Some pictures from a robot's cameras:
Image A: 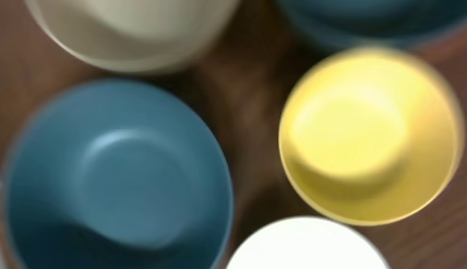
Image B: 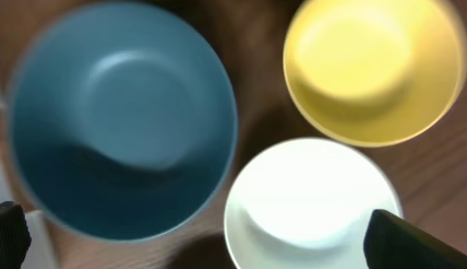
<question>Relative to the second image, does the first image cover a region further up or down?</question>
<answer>up</answer>
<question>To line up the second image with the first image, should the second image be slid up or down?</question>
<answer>down</answer>
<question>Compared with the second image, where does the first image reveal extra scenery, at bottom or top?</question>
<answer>top</answer>
